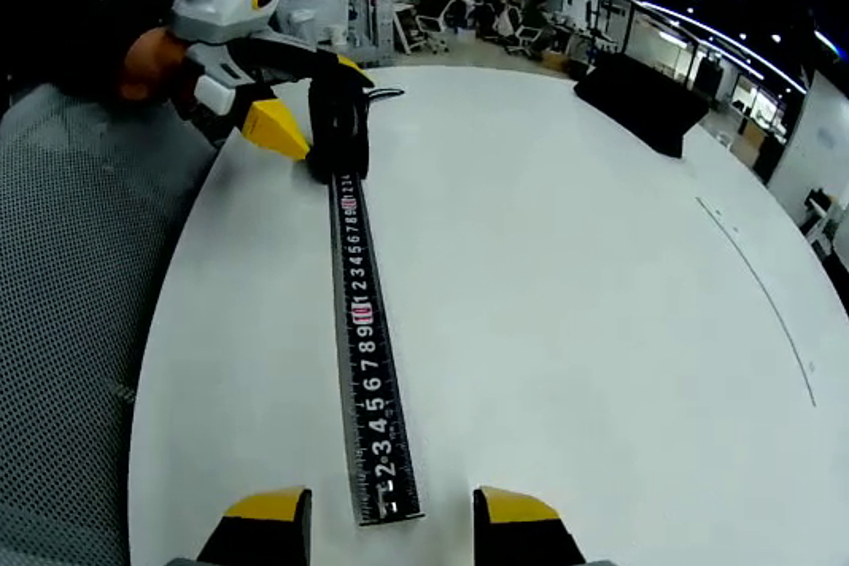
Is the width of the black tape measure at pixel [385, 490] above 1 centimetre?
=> yes
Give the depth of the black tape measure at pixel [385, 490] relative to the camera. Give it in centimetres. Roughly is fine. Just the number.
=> 13
